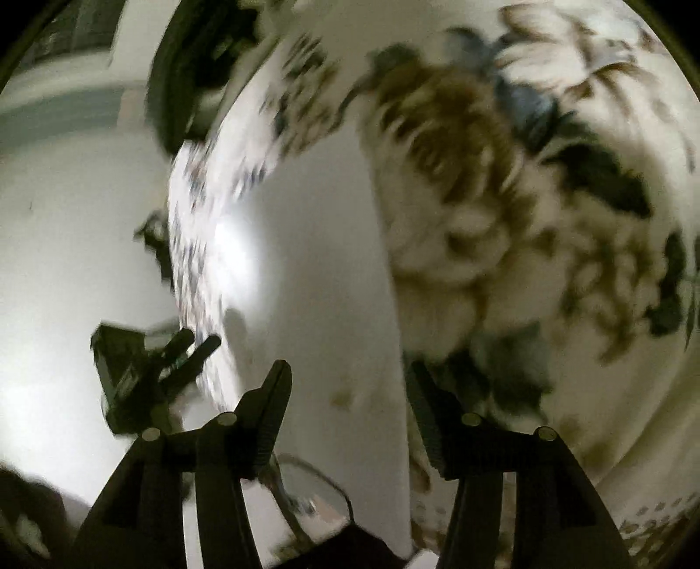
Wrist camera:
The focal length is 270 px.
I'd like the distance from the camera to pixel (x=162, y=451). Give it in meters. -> 0.053 m
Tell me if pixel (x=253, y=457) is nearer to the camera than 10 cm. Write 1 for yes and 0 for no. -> 1
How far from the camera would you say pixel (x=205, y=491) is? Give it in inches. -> 1.7 in
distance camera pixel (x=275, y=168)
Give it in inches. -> 8.8 in
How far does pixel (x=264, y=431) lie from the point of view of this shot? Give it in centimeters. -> 7.5 cm
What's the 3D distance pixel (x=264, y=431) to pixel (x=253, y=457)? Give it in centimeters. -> 1.2 cm
